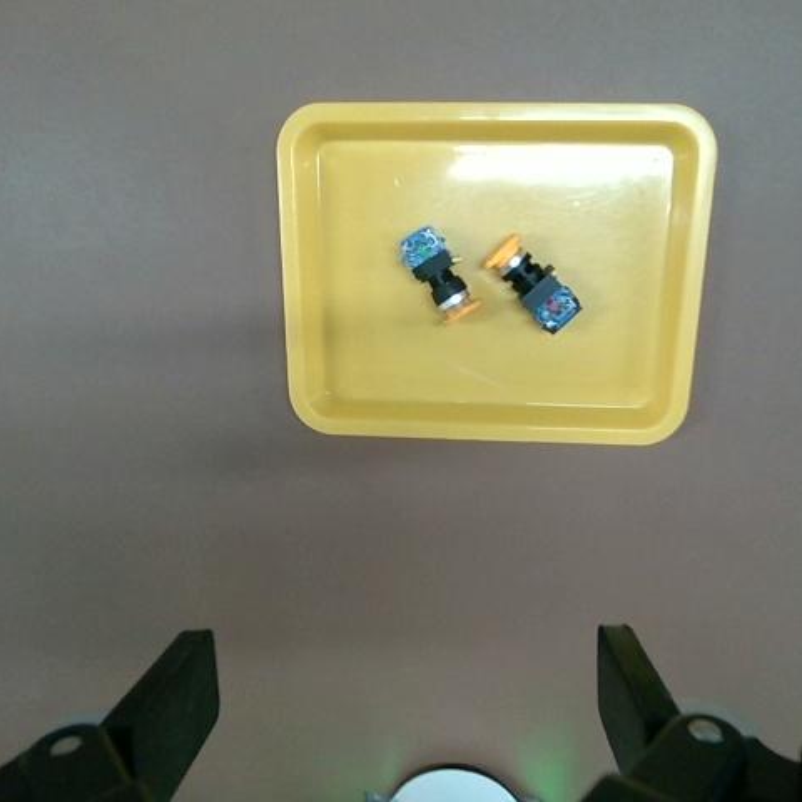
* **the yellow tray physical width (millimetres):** 332
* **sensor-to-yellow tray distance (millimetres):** 522
